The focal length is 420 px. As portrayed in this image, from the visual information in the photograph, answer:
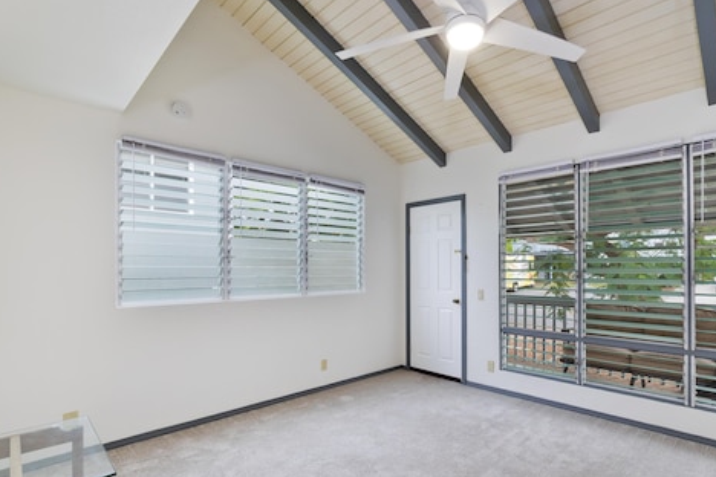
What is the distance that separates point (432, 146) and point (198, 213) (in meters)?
2.45

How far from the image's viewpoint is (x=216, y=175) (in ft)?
12.2

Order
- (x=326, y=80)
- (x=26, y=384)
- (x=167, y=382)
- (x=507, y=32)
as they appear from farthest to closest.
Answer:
(x=326, y=80)
(x=167, y=382)
(x=26, y=384)
(x=507, y=32)

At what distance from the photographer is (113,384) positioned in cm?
316

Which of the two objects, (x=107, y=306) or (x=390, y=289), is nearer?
(x=107, y=306)

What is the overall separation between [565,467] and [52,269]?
142 inches

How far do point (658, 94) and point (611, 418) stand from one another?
2625 mm

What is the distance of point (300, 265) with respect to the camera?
13.8 feet

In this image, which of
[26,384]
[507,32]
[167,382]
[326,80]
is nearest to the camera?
[507,32]

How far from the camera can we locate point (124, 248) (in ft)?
10.7

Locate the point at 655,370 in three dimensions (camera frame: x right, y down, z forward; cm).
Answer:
(235, 105, 301)

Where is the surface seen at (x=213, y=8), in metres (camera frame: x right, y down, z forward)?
(-1.19, -1.92, 3.89)

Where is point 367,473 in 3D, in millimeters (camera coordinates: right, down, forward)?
(69, 1485, 2550)

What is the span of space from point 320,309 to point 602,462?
2803 millimetres

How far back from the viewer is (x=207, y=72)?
3.78 m

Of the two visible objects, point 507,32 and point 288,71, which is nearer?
point 507,32

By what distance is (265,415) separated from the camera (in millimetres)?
3658

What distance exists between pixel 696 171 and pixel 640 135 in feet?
1.72

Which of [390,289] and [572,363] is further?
[390,289]

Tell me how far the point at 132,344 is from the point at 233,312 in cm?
78

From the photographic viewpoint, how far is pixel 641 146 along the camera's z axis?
3186 millimetres

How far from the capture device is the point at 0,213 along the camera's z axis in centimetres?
288

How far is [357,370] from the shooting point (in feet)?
15.2
